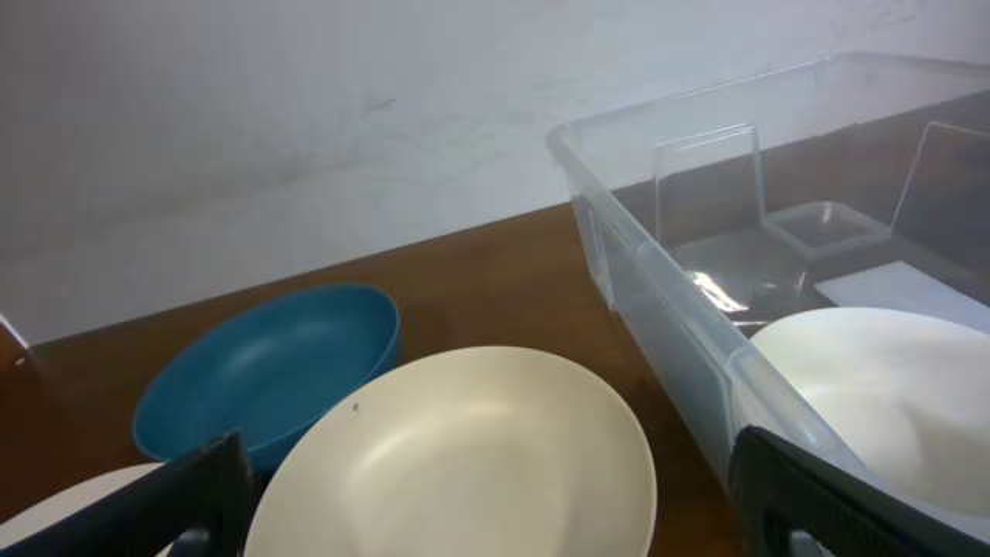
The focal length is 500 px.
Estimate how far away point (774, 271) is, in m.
0.41
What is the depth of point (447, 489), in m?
0.30
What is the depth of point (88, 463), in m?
0.40
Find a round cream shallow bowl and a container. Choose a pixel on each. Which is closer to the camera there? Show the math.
Round cream shallow bowl: pixel (480, 458), depth ≈ 31.3 cm
Container: pixel (781, 187), depth ≈ 46.5 cm
Depths: 31.3 < 46.5
Closer: round cream shallow bowl
